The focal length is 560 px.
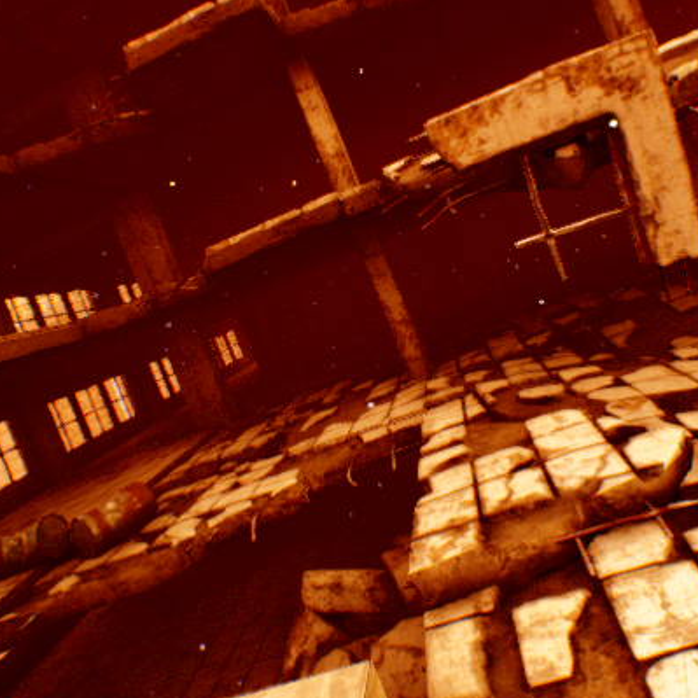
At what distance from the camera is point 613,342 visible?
8.41 meters

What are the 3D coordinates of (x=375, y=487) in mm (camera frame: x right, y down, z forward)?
(659, 3311, 14208)

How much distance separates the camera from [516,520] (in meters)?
4.11

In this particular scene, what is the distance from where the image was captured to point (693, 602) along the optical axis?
3.14 metres

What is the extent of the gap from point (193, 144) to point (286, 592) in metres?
8.87

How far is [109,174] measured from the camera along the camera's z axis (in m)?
10.8

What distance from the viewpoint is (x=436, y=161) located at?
233 inches

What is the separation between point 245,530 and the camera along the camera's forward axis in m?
6.89

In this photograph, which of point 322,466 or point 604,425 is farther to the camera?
point 322,466

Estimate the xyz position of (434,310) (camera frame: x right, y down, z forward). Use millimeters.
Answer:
(2621, -1246, 16967)

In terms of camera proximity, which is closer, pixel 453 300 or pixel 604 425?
pixel 604 425

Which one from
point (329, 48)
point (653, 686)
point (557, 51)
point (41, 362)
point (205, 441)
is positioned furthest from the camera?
point (557, 51)

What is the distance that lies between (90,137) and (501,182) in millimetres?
7461

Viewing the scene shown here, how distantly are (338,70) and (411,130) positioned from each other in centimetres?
649

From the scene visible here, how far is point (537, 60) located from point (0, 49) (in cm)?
1297

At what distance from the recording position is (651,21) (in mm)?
14573

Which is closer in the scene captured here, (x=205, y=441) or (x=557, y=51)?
(x=205, y=441)

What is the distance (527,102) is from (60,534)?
754 centimetres

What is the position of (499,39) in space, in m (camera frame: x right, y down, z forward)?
(3.35, -6.90, 11.74)

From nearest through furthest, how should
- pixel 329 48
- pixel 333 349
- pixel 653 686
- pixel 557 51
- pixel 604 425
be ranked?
pixel 653 686 < pixel 604 425 < pixel 329 48 < pixel 557 51 < pixel 333 349

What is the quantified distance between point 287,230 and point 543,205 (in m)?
10.9

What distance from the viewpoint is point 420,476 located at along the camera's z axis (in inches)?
215

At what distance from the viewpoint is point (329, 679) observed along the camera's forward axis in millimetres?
2953
